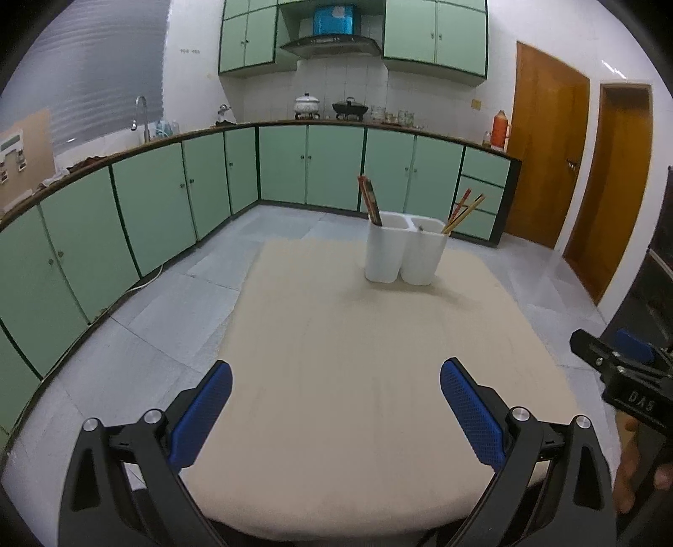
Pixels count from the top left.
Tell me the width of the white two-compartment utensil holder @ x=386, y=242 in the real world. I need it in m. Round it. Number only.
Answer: 0.07
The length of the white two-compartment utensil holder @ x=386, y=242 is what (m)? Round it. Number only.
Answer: 0.14
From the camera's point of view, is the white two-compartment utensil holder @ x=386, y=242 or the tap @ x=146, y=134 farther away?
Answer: tap
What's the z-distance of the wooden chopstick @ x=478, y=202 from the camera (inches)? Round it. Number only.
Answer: 15
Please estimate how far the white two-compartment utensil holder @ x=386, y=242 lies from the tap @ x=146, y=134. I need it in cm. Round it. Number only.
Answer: 191
